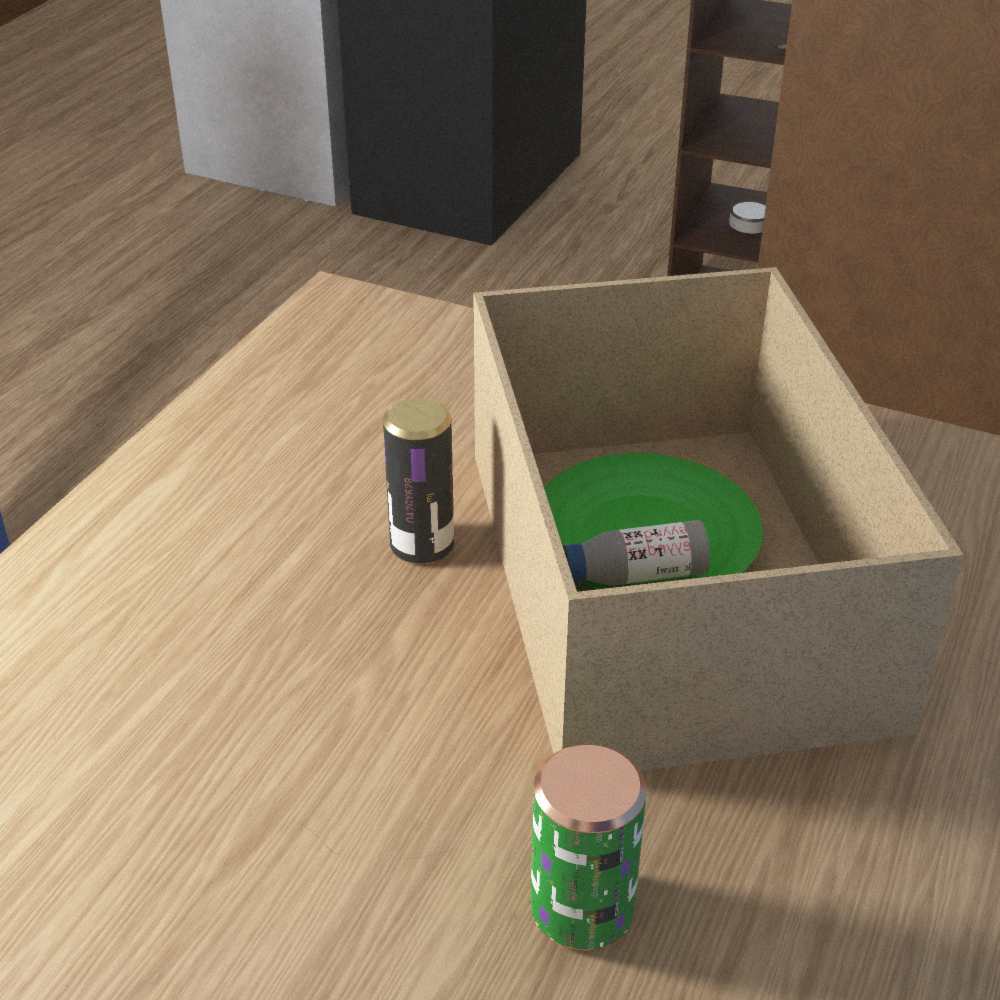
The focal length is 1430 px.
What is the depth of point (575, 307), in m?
1.200
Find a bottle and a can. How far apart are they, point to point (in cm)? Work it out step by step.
Bottle: pixel (641, 554), depth ≈ 110.3 cm
Can: pixel (419, 480), depth ≈ 111.4 cm
Difference in the image plane ≈ 18.1 cm
Depth difference = 111.4 - 110.3 = 1.1 cm
Total distance = √(difference in the image plane² + depth difference²) = √(18.1² + 1.1²) = 18.1 cm
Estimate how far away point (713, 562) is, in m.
1.159
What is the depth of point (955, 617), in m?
1.126
